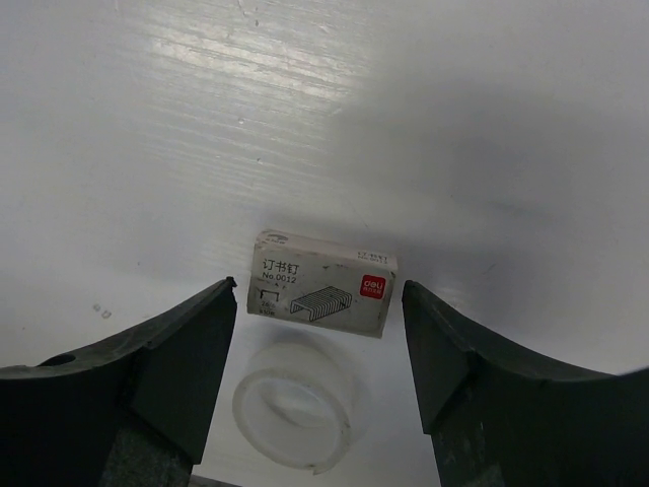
**Question:** Please report the left/right offset of the small red tag located at column 372, row 286 from the gripper. Measure in cm. Return JSON. Count left as positive.
**Answer:** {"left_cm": -2.0}

**Question:** distance gripper fingertips→the small white staple box located at column 309, row 281 (cm)? Return JSON.
**Answer:** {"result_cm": 0.5}

